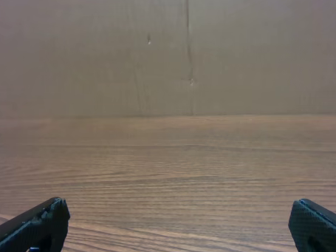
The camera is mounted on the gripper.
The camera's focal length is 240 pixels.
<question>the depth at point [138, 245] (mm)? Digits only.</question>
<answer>303</answer>
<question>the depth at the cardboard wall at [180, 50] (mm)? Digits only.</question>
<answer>584</answer>
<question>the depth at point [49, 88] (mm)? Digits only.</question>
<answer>721</answer>
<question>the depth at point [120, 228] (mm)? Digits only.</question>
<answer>332</answer>
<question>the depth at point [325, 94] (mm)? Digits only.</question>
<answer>547</answer>
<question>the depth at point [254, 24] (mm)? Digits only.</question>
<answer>521</answer>
